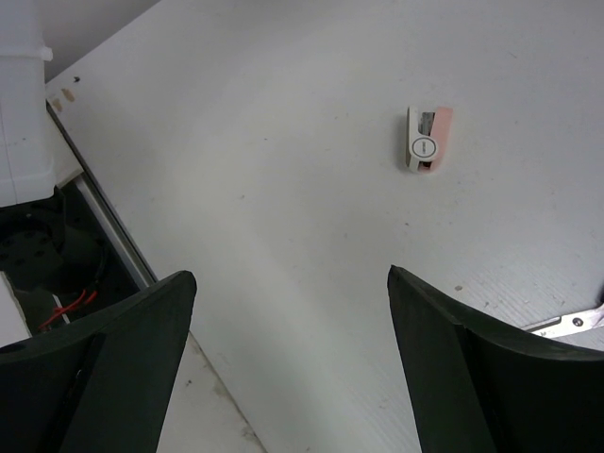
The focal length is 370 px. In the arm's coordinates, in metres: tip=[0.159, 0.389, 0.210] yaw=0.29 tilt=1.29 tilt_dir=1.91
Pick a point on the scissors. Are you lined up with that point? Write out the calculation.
Scissors: at (567, 325)
Spot straight below the gripper: (338, 337)
Gap right in the picture ≈ 0.180 m
Gap up in the picture ≈ 0.003 m
Picture right, in the arm's axes = (cos(yaw), sin(yaw)) = (cos(0.29), sin(0.29)) = (0.958, 0.286)
Picture up, in the arm's axes = (-sin(yaw), cos(yaw)) = (-0.286, 0.958)
Move = gap right · picture right + gap up · picture up = 0.180 · (0.958, 0.286) + 0.003 · (-0.286, 0.958) = (0.172, 0.054) m
Target = tip + move = (0.159, 0.389) + (0.172, 0.054) = (0.331, 0.443) m
Distance to move = √(0.172² + 0.054²) = 0.180 m
Lined up (within 0.02 m)? 0.180 ≥ 0.02, so no
